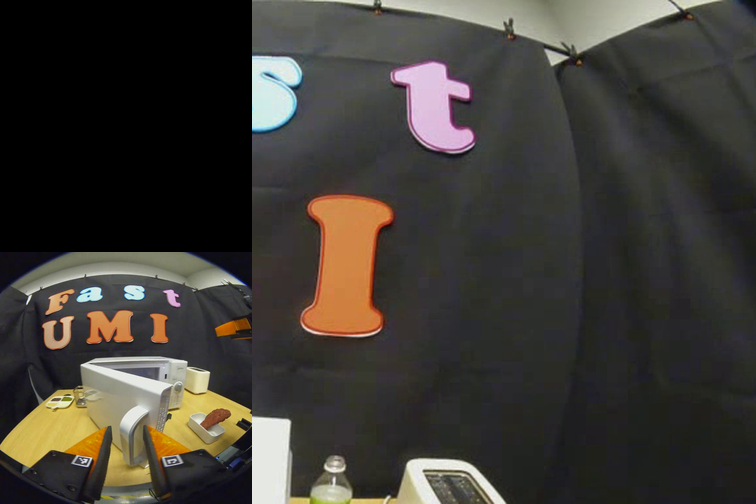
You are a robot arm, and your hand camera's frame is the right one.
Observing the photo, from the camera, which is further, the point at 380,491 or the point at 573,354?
the point at 573,354

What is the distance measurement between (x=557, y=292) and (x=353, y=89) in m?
0.684

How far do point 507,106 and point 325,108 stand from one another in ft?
1.501

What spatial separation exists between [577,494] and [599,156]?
0.907m

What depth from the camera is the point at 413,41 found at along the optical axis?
3.135 feet

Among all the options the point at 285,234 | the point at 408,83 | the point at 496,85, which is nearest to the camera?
the point at 285,234

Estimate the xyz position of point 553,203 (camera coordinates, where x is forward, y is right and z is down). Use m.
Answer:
(1.046, 0.133, -0.135)

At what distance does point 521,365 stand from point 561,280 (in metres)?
0.243

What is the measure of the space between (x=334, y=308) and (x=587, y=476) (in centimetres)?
72.9

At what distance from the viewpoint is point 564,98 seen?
1.188 m

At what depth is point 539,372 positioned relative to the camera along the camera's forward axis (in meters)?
0.963

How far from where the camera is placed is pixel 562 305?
101.2 centimetres

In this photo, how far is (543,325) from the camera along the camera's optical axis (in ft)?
3.218

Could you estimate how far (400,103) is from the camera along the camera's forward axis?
2.959 ft

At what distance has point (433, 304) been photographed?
867 mm

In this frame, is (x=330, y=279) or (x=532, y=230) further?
(x=532, y=230)

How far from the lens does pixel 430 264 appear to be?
0.877 meters

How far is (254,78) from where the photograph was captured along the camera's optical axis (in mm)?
744

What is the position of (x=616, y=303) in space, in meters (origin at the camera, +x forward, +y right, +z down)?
(0.969, 0.275, 0.113)

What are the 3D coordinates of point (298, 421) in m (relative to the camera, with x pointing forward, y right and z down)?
(0.698, -0.394, 0.390)

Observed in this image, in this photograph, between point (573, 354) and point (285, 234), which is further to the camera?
point (573, 354)

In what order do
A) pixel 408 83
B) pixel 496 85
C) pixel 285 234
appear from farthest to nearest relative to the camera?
pixel 496 85 > pixel 408 83 > pixel 285 234

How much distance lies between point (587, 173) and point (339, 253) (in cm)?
69.5
